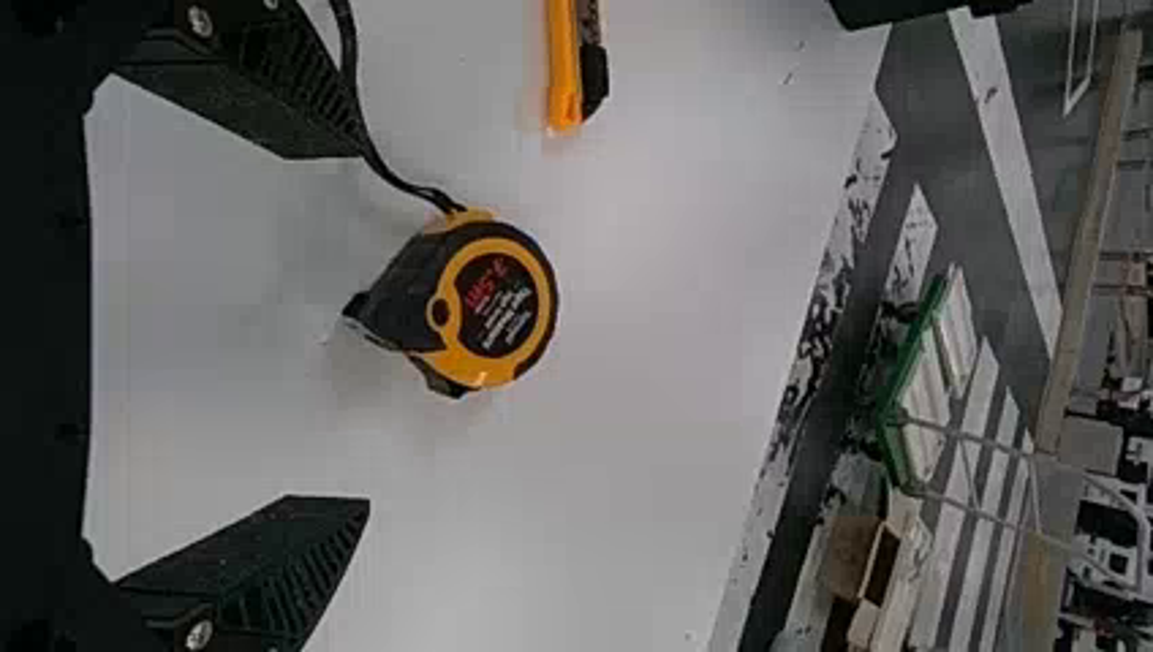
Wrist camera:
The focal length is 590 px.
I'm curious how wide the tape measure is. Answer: Roughly 7.6 cm.
